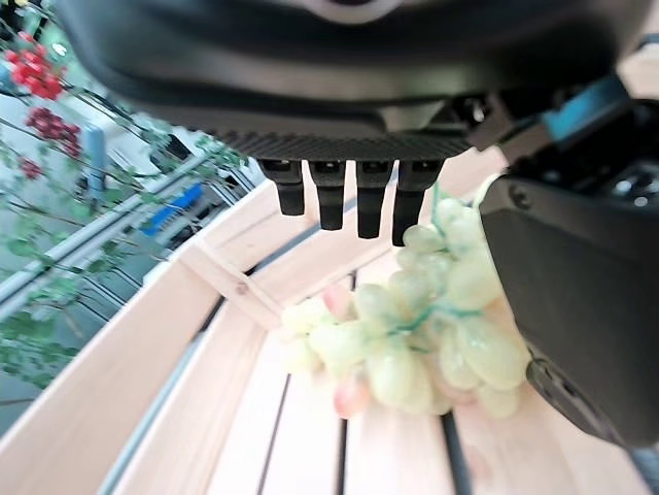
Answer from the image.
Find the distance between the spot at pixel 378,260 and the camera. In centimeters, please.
33.0 cm
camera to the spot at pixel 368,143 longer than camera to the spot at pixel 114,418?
no
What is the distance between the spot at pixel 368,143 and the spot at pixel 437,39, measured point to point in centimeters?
2.5 cm
